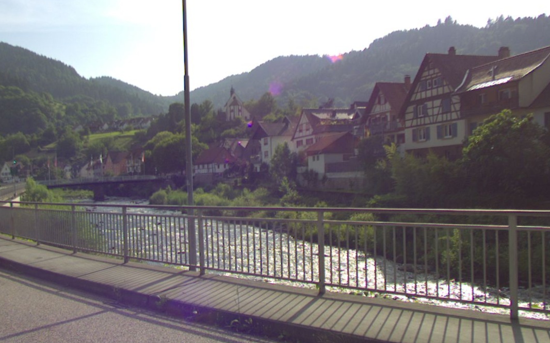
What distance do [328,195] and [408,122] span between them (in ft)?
43.1

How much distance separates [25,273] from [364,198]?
50.4 m

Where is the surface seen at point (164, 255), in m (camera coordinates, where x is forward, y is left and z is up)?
(9.75, 2.16, -1.59)

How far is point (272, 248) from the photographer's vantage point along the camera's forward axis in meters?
7.87

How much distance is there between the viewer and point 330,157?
7611cm

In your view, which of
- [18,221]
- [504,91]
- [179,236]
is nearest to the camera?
[179,236]

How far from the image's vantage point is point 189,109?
9.54 m

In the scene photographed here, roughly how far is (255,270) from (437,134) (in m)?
52.7

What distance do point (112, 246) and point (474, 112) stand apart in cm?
4913

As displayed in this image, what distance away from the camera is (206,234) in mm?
8863

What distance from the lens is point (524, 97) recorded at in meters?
48.2

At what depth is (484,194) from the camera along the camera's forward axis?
44391 mm

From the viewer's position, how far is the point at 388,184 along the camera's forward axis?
2189 inches

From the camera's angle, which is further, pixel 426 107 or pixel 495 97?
pixel 426 107

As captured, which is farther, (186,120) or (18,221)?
(18,221)

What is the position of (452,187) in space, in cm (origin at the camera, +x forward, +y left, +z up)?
(4691, -1488, -138)

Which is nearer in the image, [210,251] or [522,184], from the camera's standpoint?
[210,251]

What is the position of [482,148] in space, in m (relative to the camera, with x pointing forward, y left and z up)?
(42.38, -15.53, 1.67)

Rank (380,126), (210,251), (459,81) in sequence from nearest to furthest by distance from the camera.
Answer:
1. (210,251)
2. (459,81)
3. (380,126)

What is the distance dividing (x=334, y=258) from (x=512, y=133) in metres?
37.7

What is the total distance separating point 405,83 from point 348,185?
1706cm

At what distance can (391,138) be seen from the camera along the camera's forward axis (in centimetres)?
7069

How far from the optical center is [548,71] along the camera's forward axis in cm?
4931
